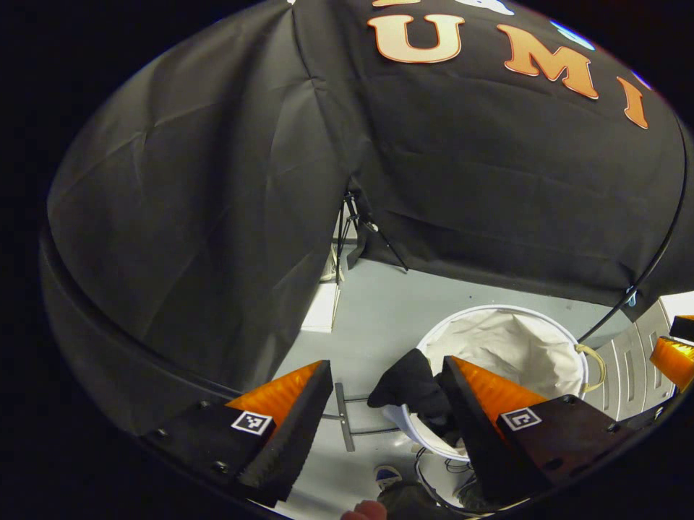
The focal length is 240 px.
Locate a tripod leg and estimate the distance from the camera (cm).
<388, 245>, 98.4 cm
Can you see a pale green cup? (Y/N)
N
